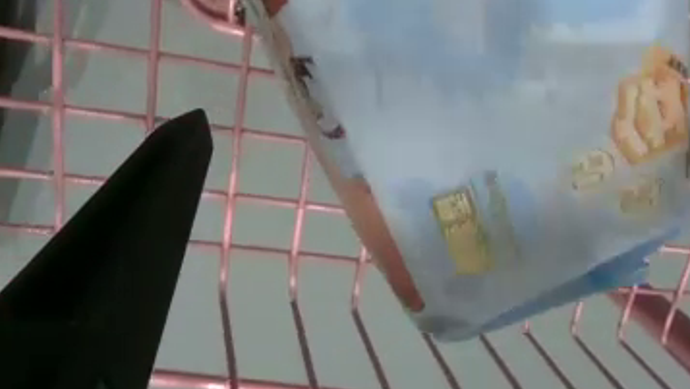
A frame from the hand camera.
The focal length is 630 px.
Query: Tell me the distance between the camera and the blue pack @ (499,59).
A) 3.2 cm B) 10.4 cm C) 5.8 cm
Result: B)
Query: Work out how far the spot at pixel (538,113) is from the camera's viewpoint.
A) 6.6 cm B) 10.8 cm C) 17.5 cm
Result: B)
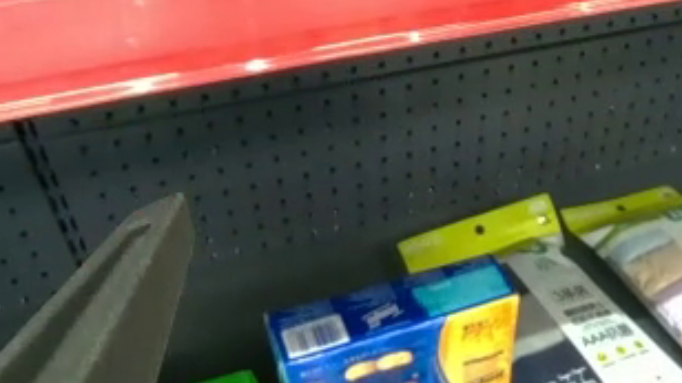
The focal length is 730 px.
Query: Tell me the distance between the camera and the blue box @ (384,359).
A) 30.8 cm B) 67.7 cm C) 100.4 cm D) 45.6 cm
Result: D)
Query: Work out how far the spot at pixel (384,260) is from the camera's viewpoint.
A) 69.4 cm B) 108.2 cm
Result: A)
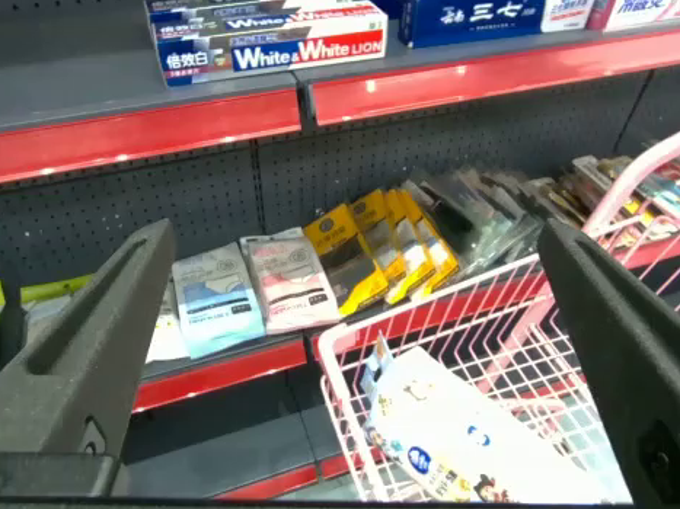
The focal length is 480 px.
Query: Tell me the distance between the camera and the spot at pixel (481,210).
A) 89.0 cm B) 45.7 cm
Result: A)
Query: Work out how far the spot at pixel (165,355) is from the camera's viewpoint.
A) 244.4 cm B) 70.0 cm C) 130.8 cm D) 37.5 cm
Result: B)
